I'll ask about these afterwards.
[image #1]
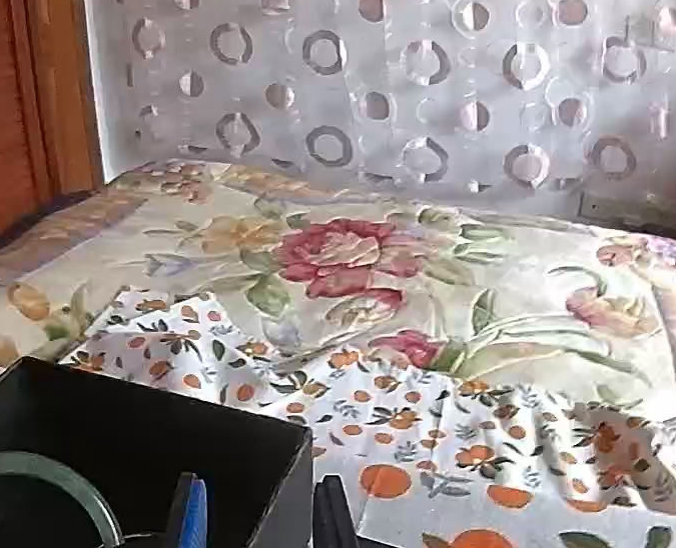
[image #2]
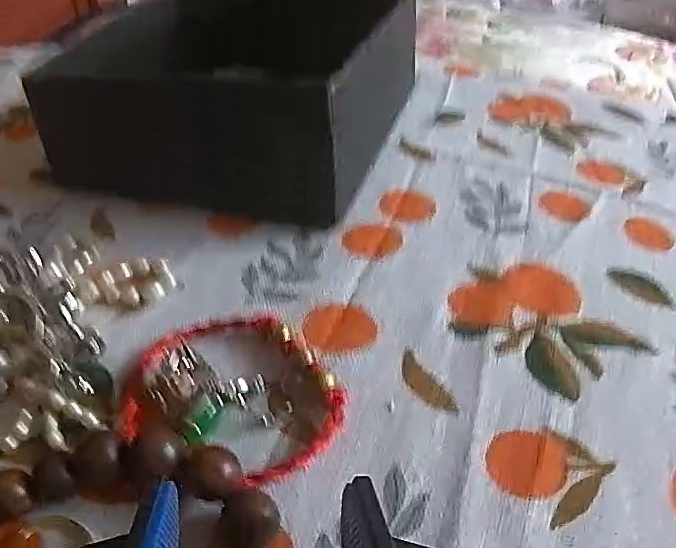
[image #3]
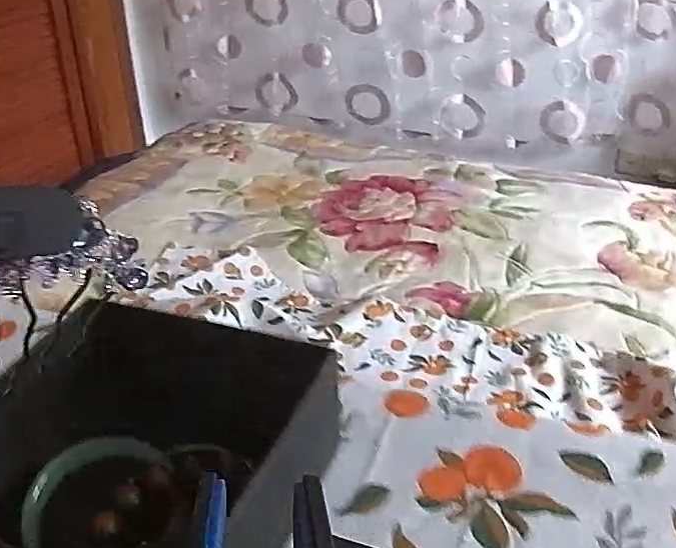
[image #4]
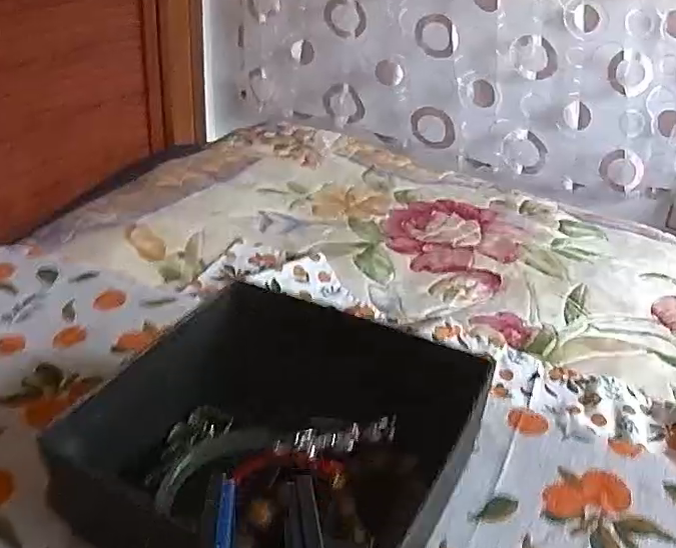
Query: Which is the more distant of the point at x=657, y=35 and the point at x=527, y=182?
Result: point at x=527, y=182
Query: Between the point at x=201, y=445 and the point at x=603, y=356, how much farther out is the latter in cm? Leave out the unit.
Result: 57.4
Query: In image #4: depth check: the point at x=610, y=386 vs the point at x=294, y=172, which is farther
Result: point at x=294, y=172
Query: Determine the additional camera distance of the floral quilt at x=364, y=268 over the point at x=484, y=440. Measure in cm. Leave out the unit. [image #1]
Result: 38.5
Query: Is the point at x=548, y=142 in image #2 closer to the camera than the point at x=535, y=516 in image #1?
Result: nope
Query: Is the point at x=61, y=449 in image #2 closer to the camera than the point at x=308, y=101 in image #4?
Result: yep
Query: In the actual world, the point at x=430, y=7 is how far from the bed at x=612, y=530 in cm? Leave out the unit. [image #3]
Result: 189.5
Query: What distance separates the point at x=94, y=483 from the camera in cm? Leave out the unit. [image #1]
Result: 22.6
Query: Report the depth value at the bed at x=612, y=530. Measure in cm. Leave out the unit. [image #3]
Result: 21.7
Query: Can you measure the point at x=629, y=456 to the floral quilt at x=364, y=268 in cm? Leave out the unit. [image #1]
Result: 55.3
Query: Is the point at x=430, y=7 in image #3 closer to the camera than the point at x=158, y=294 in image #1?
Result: nope
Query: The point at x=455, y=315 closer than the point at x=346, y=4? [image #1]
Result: yep
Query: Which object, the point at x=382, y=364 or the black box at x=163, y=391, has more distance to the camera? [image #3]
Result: point at x=382, y=364
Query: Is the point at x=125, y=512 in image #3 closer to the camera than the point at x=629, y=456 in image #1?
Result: yep
